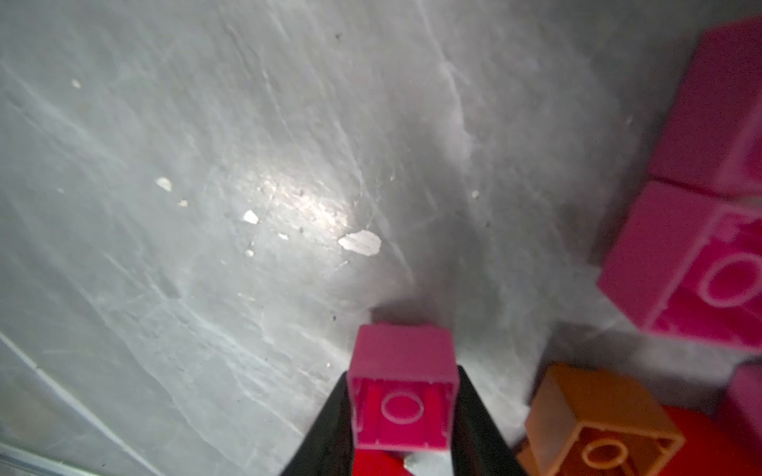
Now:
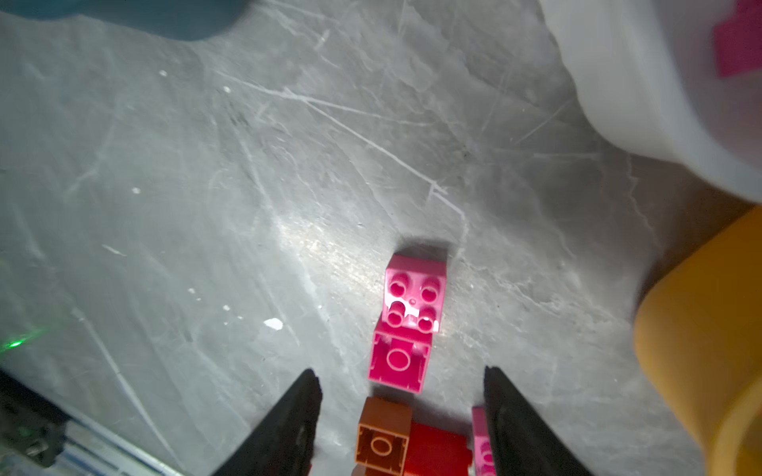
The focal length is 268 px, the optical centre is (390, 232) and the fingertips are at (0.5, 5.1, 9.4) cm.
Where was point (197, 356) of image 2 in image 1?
[191, 324]
